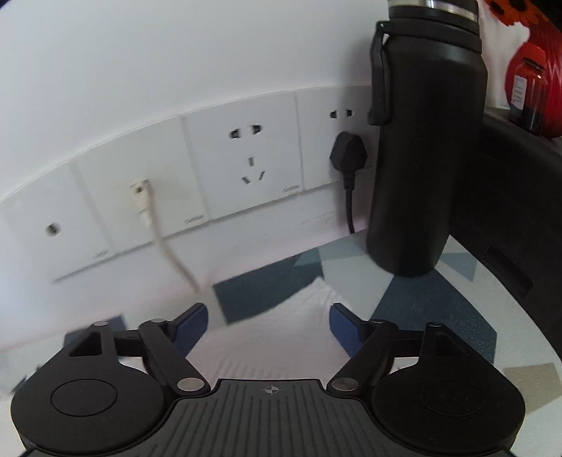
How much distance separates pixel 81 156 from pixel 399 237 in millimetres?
257

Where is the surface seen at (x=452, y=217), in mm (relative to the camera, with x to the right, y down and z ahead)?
(165, -25, 193)

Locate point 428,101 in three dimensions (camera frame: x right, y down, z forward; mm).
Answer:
(104, -94, 129)

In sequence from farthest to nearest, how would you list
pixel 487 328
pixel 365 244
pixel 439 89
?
pixel 365 244 → pixel 487 328 → pixel 439 89

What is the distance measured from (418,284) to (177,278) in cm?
22.5

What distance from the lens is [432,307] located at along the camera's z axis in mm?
194

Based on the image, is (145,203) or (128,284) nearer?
(145,203)

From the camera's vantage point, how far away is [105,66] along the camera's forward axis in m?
0.117

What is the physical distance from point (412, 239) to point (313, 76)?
0.156 m

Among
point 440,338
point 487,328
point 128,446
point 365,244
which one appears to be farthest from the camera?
point 365,244

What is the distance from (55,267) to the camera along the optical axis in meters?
0.175

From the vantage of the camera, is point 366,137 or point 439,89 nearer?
point 439,89

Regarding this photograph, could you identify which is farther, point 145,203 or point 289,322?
point 289,322

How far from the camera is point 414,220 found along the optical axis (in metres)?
0.189

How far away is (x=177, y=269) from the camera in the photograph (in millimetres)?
228

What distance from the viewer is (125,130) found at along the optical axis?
14.7 cm

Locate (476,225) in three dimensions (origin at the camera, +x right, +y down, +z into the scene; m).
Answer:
(0.235, -0.023, 0.228)

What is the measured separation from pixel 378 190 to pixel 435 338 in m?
0.157

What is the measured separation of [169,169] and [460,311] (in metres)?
0.269

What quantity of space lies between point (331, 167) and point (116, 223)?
0.188 m

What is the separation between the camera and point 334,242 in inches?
10.65

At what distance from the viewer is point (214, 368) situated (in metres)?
0.180

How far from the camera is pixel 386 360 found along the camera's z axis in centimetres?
7.0
